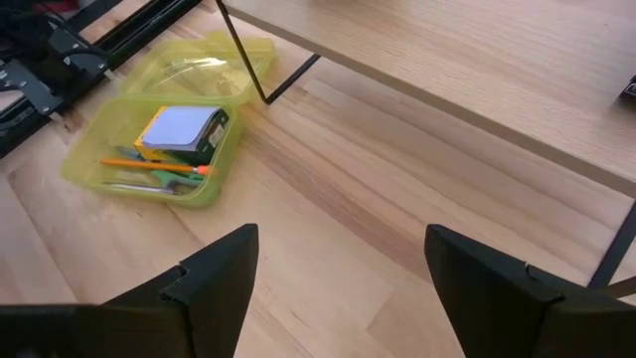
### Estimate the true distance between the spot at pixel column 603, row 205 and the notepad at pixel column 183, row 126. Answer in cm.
44.5 cm.

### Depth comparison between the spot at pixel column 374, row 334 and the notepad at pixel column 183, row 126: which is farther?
The notepad at pixel column 183, row 126.

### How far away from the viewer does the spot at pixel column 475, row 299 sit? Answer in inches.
3.1 in.

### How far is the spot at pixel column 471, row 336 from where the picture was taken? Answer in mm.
82 mm.

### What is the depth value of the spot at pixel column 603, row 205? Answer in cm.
29.6 cm.

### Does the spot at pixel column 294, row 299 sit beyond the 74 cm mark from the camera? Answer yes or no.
No.

